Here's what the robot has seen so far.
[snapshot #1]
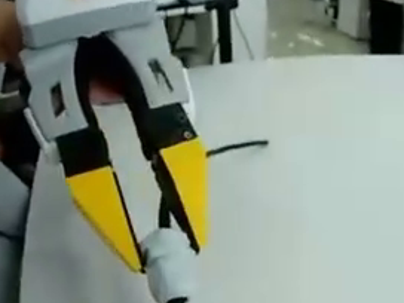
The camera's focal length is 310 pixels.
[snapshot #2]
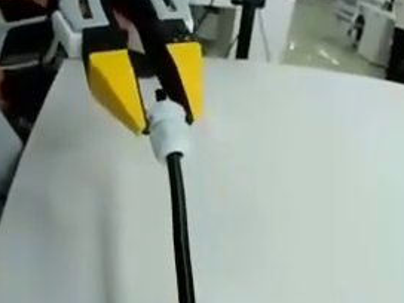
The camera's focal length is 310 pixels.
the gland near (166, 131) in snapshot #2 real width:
1.9 cm
